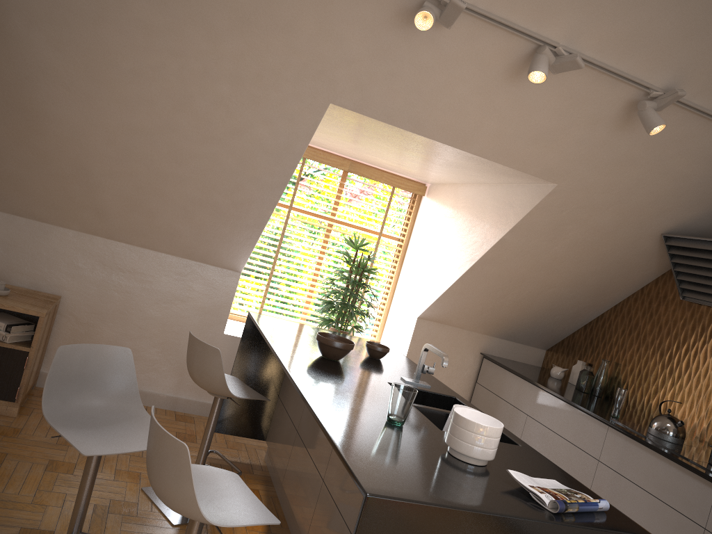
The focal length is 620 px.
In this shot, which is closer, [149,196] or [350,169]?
[149,196]

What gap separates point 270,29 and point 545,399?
302 centimetres

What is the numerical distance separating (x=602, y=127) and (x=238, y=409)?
2.76 m

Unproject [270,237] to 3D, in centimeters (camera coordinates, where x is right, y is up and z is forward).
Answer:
(-70, 3, 507)

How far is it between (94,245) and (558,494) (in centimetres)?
336

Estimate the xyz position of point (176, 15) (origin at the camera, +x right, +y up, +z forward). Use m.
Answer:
(-0.82, 1.03, 2.82)

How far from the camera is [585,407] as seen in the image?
388cm

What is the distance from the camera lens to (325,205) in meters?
5.33

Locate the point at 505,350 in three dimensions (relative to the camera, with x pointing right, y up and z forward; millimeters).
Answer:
(1266, -923, 5203)

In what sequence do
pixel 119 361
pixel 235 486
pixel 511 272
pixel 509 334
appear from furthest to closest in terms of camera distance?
1. pixel 509 334
2. pixel 511 272
3. pixel 119 361
4. pixel 235 486

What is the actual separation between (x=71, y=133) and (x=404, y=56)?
6.22ft

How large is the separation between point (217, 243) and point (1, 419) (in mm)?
1625

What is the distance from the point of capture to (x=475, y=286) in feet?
14.9

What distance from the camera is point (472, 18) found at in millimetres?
2789

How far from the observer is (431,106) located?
3205mm

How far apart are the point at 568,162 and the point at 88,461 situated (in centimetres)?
281

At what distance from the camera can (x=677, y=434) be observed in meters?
3.49

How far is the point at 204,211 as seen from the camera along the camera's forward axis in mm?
3941

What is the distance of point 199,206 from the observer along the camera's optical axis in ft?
12.8

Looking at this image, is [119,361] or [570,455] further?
[570,455]

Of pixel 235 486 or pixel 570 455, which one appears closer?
pixel 235 486

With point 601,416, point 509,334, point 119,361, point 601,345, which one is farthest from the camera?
point 509,334

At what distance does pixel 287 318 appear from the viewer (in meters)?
5.21
